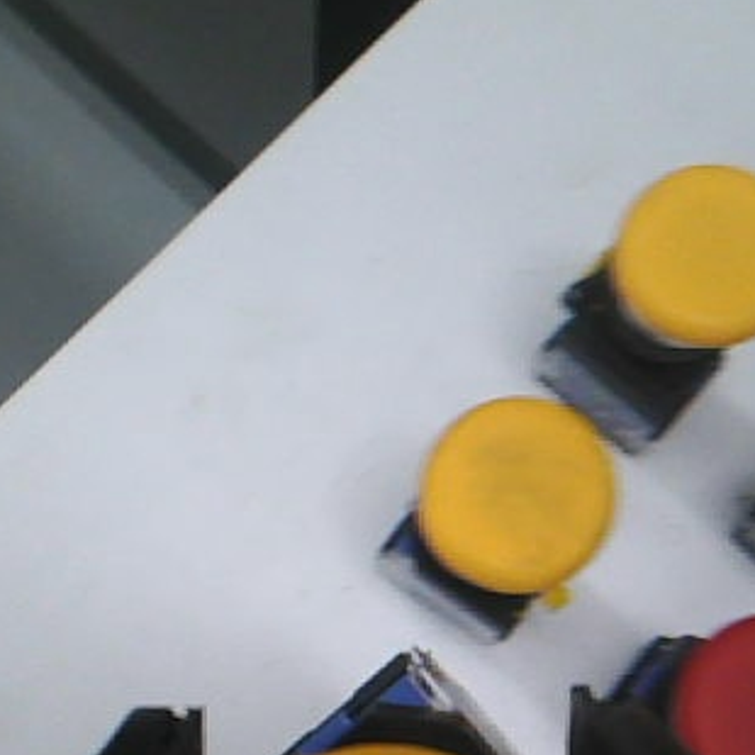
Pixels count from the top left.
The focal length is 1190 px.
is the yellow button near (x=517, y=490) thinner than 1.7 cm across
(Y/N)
N
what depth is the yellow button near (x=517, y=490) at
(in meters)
0.22
